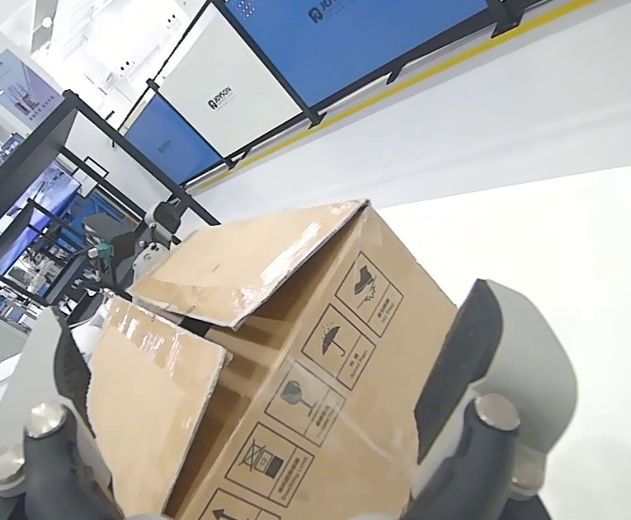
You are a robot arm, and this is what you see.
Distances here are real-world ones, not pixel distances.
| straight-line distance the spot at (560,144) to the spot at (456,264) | 1242mm |
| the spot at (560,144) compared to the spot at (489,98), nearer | the spot at (560,144) |
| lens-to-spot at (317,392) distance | 236mm |
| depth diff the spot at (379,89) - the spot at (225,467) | 2586mm |
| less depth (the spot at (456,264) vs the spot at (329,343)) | the spot at (329,343) |
